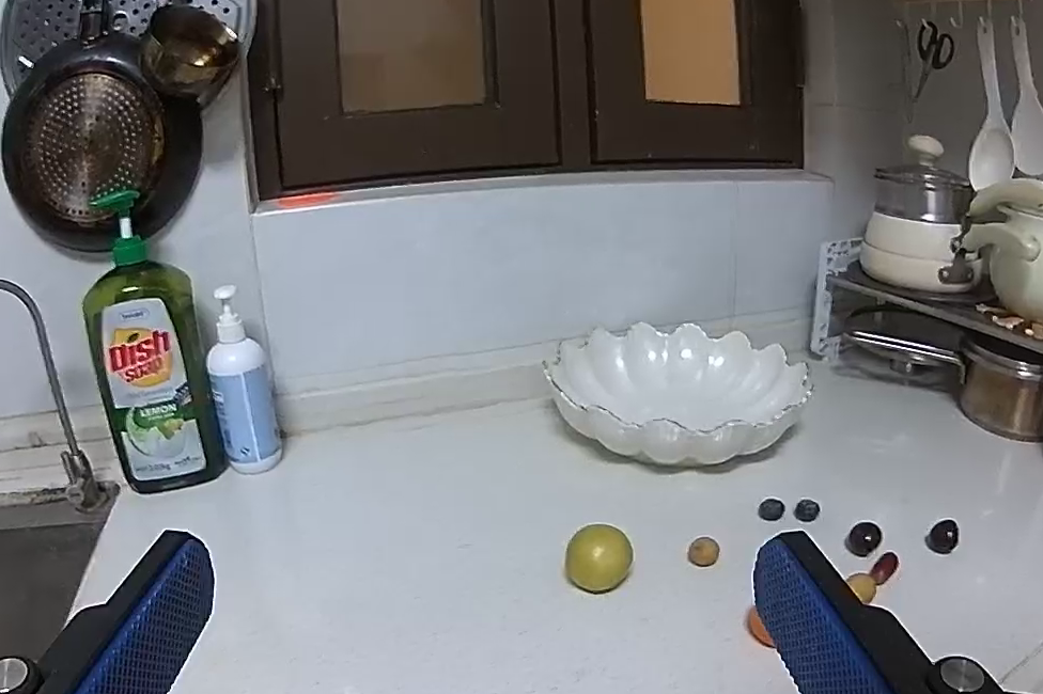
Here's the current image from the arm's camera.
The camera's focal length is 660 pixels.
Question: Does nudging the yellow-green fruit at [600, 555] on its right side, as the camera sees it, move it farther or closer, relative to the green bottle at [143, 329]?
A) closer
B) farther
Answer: A)

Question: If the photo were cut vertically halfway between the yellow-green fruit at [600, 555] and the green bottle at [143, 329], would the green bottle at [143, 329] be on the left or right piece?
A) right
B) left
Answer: B)

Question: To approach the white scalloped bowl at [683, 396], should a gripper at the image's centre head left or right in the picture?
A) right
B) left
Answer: A)

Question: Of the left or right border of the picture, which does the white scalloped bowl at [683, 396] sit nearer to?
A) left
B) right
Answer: B)

